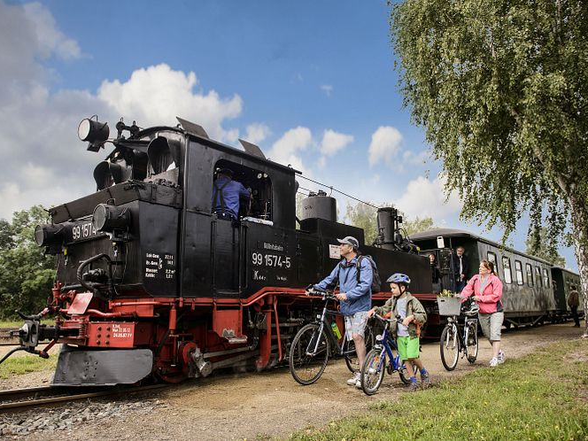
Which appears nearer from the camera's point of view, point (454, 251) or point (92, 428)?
point (92, 428)

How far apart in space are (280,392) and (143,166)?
4.15 meters

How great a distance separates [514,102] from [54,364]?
12405 millimetres

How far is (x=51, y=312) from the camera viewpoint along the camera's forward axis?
22.4 feet

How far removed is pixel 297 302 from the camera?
308 inches

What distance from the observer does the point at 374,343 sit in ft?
23.5

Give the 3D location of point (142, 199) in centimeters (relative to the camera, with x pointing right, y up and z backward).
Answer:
(-194, 27, -586)

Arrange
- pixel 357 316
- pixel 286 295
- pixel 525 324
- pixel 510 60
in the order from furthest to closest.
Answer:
pixel 525 324 → pixel 510 60 → pixel 286 295 → pixel 357 316

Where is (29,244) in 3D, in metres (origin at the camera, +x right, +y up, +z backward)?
(-15.81, -1.46, -27.50)

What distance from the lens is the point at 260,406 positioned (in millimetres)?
5180

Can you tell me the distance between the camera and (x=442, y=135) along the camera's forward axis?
13.8 metres

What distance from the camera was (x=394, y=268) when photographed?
1062 centimetres

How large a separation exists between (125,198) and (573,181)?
11.8 metres

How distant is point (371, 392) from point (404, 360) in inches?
25.1

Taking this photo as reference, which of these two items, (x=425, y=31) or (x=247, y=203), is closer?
(x=247, y=203)

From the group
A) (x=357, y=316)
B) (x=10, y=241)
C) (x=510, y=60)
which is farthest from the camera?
(x=10, y=241)

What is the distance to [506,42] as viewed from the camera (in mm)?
12037

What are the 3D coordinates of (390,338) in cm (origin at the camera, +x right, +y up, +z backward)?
(127, -155, -598)

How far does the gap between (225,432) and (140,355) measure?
1812 millimetres

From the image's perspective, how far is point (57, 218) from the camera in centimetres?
754

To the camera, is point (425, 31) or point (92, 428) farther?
point (425, 31)

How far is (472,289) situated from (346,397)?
12.9ft

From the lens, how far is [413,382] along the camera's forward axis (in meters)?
5.87
